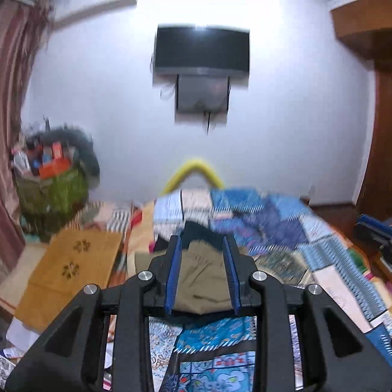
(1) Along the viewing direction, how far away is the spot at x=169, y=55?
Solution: I'd estimate 106.9 cm.
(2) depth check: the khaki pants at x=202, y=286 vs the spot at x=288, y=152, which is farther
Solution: My answer is the spot at x=288, y=152.
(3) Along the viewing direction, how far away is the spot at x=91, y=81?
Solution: Around 114.3 cm.
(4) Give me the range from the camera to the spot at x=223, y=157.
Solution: About 153.6 cm from the camera.
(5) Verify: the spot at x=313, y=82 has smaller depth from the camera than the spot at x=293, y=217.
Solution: No.
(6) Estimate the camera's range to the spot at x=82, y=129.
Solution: I'd say 131.3 cm.
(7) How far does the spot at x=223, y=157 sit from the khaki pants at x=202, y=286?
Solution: Roughly 126.6 cm in a straight line.
